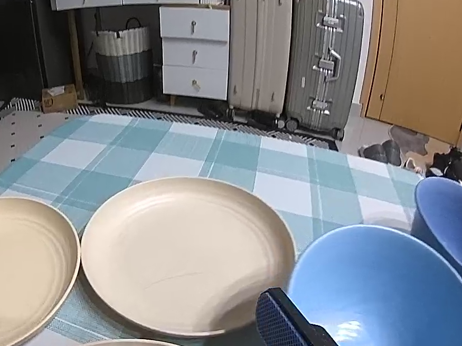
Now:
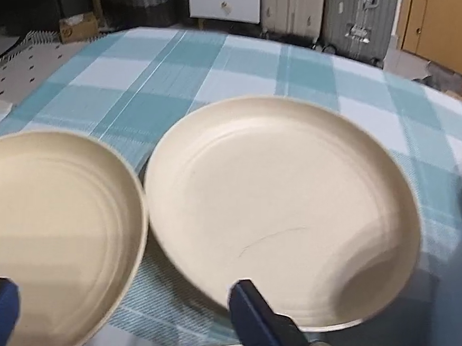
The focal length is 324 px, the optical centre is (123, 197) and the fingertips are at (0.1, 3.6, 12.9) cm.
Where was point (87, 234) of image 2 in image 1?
[42, 272]
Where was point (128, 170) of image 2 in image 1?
[73, 230]
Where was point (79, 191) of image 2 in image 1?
[39, 242]
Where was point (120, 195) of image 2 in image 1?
[66, 246]
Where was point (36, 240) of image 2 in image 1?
[6, 274]
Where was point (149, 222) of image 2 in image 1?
[80, 266]
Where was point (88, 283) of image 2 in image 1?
[37, 304]
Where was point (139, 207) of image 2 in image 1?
[76, 255]
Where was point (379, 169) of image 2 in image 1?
[272, 229]
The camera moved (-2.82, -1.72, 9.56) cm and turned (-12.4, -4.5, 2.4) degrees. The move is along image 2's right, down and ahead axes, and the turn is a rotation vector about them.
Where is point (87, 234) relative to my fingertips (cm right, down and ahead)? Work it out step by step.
Match in image 1: (42, 272)
Lens distortion: too large to triangulate
Depth ≈ 19.8 cm
Right of the camera = (x - centre x) × depth / focal length = (87 - 123) × 19.8 / 324 = -2.2 cm
Down from the camera = (y - centre y) × depth / focal length = (234 - 197) × 19.8 / 324 = 2.3 cm
From the fingertips = (right, down, depth) - fingertips = (-2.2, 2.3, 19.8) - (0.1, 3.6, 12.9) = (-2.3, -1.3, 6.9) cm
If I closed now, would that point be between the fingertips? no
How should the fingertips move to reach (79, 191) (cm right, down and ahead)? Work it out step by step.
Match in image 1: (39, 242)
Lens distortion: too large to triangulate
Depth ≈ 21.9 cm
Right of the camera = (x - centre x) × depth / focal length = (79 - 123) × 21.9 / 324 = -3.0 cm
Down from the camera = (y - centre y) × depth / focal length = (191 - 197) × 21.9 / 324 = -0.4 cm
From the fingertips = (right, down, depth) - fingertips = (-3.0, -0.4, 21.9) - (0.1, 3.6, 12.9) = (-3.1, -4.0, 9.0) cm
If I closed now, would that point be between the fingertips? no
